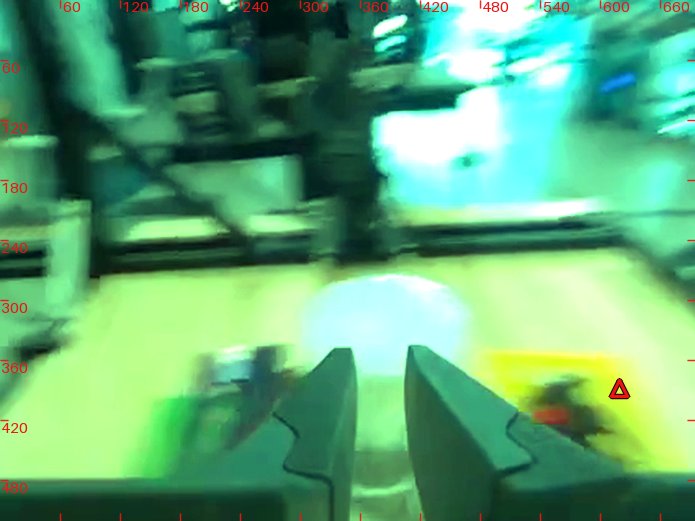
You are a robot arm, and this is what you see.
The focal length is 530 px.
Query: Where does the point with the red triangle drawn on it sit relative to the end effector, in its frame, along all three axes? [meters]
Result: right 0.219 m, down 0.174 m, forward 0.266 m
